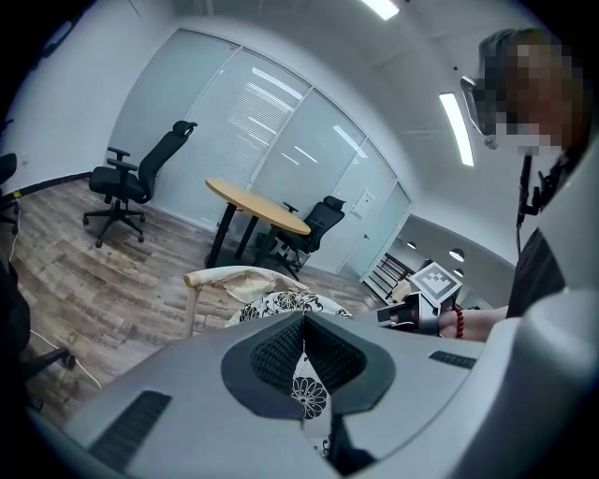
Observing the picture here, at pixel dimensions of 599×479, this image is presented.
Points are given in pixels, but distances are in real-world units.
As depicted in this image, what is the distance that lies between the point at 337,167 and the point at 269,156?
992 millimetres

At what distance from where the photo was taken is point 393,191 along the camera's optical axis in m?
2.486

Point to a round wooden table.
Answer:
(257, 206)

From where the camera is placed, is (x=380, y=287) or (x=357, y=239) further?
(x=380, y=287)

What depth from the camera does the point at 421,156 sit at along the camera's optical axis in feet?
7.579

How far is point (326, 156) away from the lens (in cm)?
180.2

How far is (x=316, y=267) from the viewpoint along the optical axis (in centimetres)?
261.9

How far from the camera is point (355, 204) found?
2306mm

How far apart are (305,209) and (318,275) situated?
1129 mm

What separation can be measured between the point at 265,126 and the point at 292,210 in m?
1.128

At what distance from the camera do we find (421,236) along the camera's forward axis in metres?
4.637

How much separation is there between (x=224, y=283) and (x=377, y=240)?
322.1cm

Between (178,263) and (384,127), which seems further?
(384,127)

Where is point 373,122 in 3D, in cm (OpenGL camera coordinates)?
(116.1, 196.1, -174.3)

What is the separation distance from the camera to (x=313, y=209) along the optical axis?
2039mm

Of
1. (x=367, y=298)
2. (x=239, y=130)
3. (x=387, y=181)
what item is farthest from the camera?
(x=367, y=298)

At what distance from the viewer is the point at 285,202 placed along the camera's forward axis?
70.33 inches

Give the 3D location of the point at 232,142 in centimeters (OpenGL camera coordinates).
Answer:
(-82.6, 119.4, -138.4)
